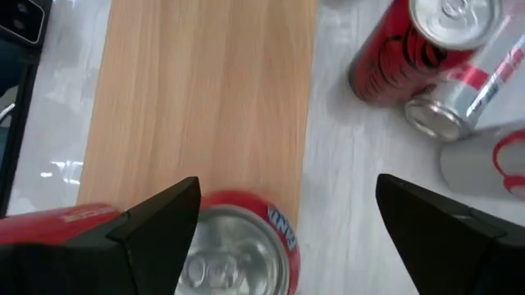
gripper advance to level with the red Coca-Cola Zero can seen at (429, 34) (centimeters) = 8
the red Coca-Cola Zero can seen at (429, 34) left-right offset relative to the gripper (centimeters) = right 9
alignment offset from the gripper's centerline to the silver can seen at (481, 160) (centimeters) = right 16, down 3
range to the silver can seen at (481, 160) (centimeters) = 21
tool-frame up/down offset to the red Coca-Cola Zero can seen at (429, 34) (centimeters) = up 6
